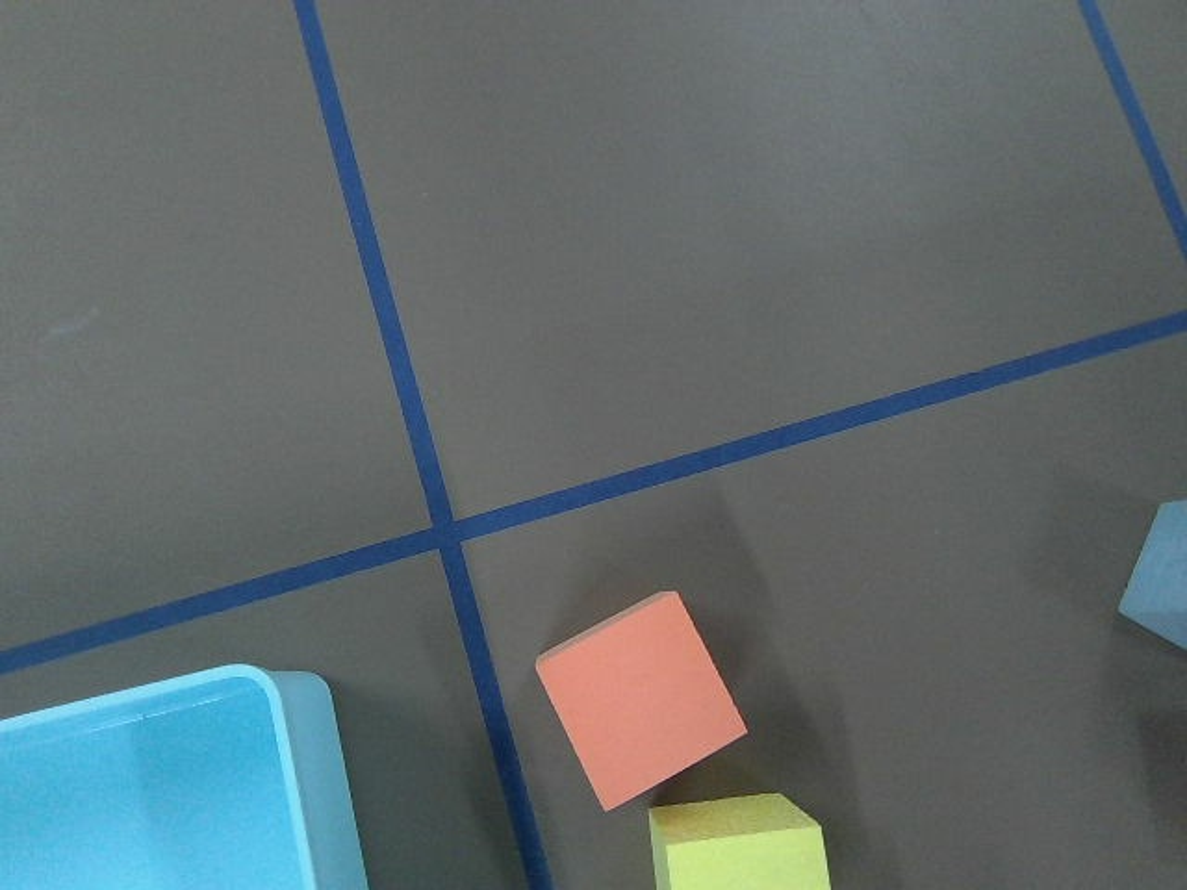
Operator: Does the width of the orange cube at column 637, row 690 exceed 3.7 centimeters? Answer yes or no.
Robot: Yes.
